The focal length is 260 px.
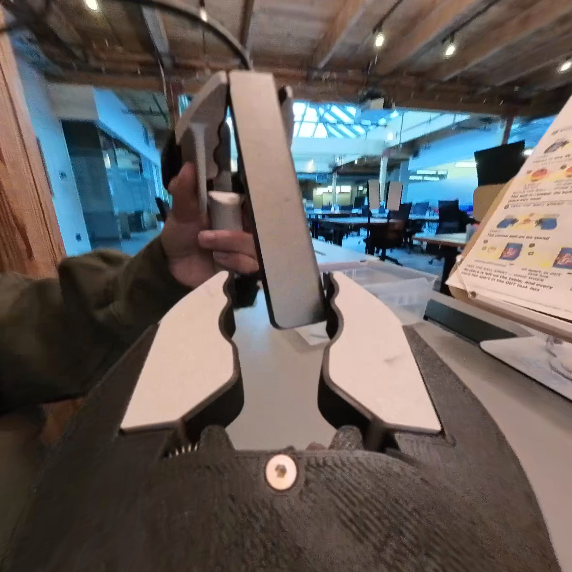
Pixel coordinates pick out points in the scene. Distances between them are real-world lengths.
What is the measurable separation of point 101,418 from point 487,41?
6452 millimetres

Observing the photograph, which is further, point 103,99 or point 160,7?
point 103,99

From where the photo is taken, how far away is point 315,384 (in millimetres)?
360

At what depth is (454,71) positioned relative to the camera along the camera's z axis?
15.480ft

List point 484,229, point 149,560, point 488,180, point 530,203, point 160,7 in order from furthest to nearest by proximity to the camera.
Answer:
point 488,180, point 484,229, point 530,203, point 160,7, point 149,560

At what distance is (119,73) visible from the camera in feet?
14.18

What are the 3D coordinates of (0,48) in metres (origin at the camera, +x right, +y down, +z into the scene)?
(-0.703, -0.582, 0.640)

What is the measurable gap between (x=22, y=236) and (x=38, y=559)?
91.3cm

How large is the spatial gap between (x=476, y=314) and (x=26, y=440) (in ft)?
2.53

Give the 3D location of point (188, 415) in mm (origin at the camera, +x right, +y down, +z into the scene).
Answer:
(-24, 32, 63)

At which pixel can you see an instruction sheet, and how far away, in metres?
(525,221), 0.390 metres

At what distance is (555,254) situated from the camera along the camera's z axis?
34.1 centimetres

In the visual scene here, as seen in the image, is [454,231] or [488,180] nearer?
[488,180]

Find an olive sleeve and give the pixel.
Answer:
(53, 318)

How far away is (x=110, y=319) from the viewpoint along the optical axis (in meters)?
0.27

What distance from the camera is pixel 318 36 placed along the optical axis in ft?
13.55

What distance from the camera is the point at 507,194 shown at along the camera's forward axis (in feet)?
1.42

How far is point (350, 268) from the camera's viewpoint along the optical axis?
2.259 feet

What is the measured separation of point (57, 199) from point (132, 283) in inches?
213.44
